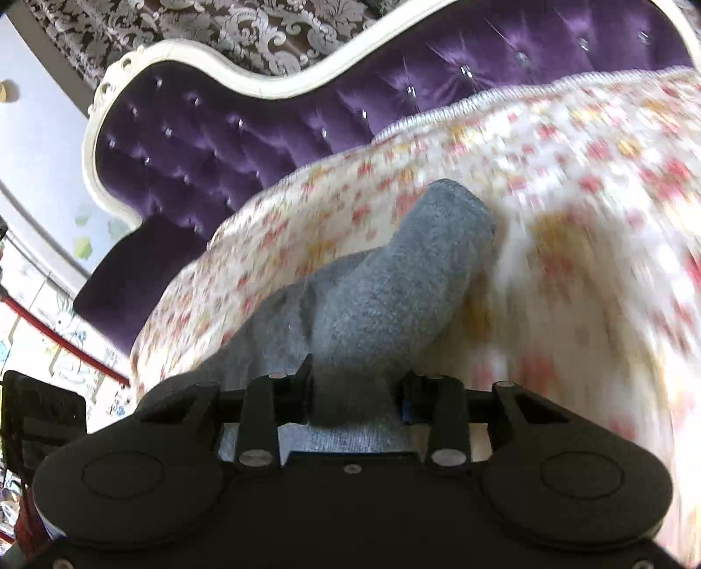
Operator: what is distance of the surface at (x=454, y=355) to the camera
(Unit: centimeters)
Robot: Close to 18.3 cm.
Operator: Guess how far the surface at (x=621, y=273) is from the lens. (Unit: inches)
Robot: Maybe 5.6 in.
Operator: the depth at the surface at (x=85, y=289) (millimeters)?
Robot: Depth: 557 mm.
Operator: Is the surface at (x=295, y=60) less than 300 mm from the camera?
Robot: no
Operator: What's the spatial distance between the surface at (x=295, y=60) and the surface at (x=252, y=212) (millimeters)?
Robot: Straight line: 299 mm.
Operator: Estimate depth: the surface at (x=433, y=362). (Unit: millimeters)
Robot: 184 mm from the camera.
